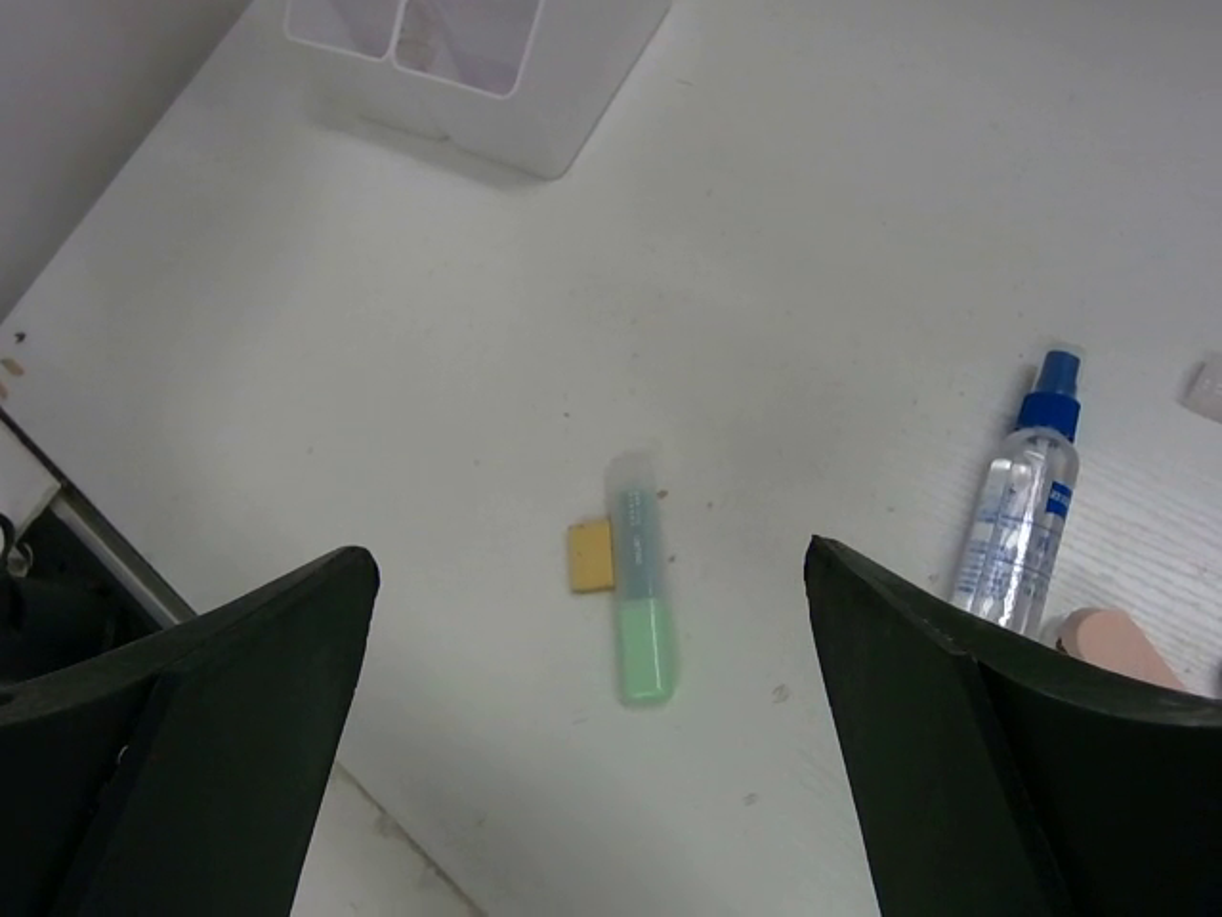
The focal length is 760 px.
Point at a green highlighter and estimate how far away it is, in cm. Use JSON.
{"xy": [642, 610], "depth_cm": 34.5}
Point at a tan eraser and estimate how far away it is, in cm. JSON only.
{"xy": [592, 562], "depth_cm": 36.3}
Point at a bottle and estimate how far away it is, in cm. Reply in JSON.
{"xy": [1024, 501], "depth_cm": 29.9}
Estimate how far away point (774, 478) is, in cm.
35.9
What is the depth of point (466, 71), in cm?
46.8
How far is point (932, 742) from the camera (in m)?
0.090
